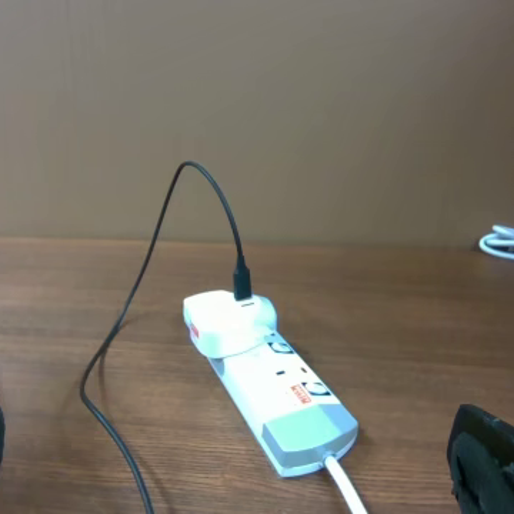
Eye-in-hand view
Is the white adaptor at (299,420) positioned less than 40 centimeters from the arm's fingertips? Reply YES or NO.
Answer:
YES
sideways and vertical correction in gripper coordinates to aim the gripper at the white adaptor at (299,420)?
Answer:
4.8 centimeters to the right, then 16.2 centimeters down
